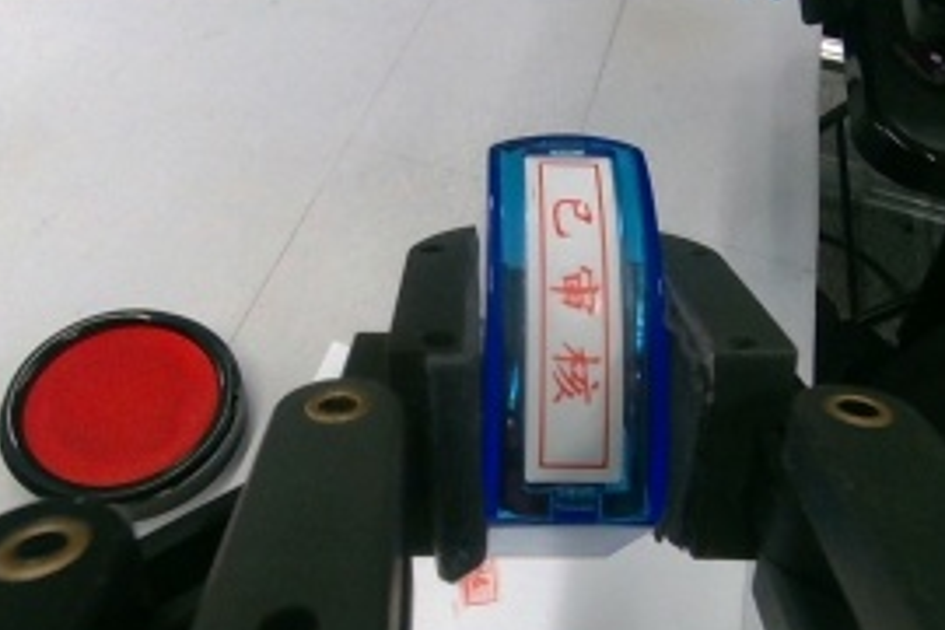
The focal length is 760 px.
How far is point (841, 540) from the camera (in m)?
0.07
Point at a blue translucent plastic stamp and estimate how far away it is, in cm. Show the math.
Position in the image: (572, 309)
Edge pixels: (575, 138), (575, 523)
Size in pixels = 523 - 138 = 385 px
True size ≈ 5.3 cm
Depth = focal length × true size / size in pixels = 760 × 5.3 / 385 = 10.5 cm
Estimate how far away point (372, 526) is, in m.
0.06
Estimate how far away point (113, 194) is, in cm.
28.8
